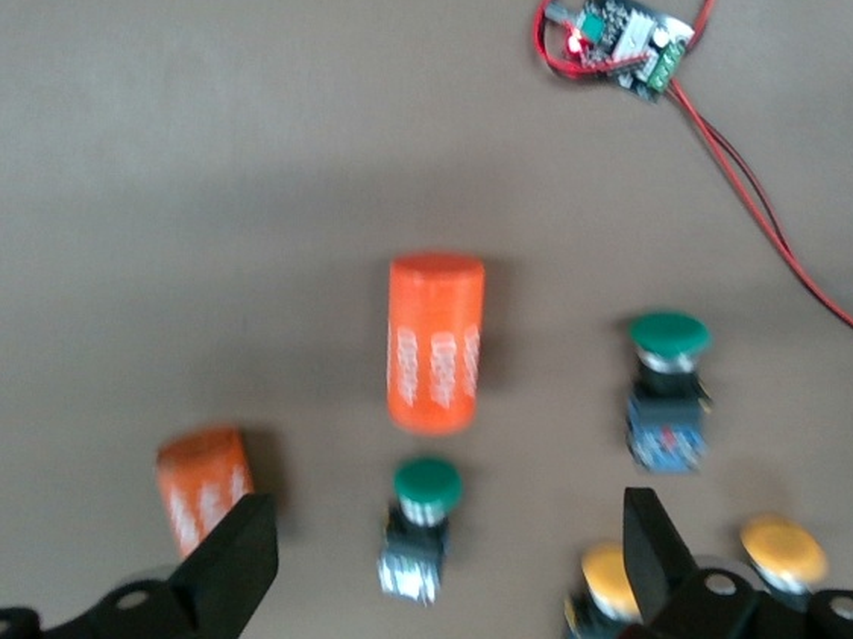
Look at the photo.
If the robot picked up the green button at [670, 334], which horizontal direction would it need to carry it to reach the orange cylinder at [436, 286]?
left
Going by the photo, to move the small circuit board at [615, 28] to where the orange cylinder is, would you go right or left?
left
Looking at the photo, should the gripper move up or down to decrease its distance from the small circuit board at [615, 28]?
up
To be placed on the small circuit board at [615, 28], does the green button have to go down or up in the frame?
up
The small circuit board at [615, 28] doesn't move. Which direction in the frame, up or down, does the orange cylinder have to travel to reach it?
up
